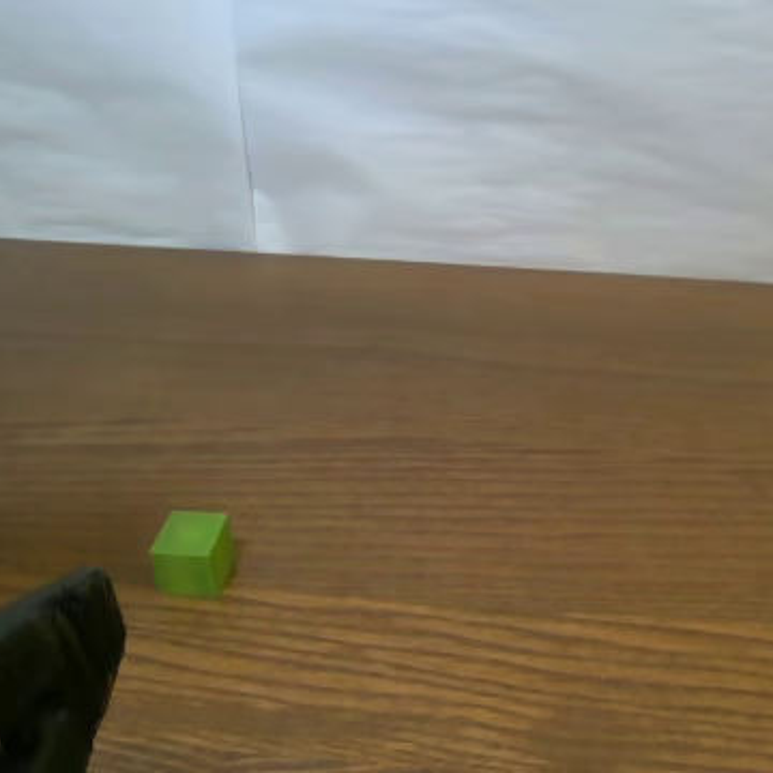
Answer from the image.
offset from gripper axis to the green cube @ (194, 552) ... Left: 0.117m, down: 0.129m.
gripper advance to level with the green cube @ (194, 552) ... 0.157m.
